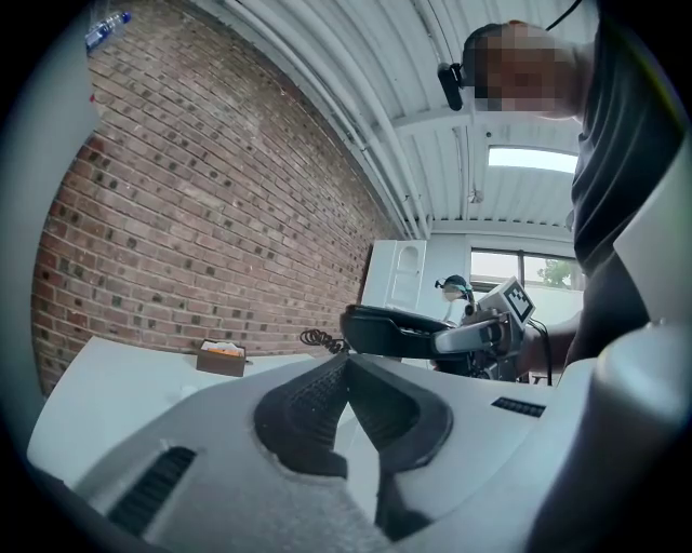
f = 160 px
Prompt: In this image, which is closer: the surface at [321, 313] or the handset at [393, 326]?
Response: Should be the handset at [393, 326].

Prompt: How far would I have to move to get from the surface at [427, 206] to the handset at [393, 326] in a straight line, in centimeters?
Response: They're about 283.3 centimeters apart.

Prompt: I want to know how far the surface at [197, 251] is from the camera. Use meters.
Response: It's about 0.575 meters away.

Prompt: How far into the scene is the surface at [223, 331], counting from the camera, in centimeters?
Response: Roughly 68.8 centimeters.

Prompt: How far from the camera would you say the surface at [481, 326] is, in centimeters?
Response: It's about 15.7 centimeters away.

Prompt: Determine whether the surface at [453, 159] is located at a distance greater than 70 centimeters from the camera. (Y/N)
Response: Y

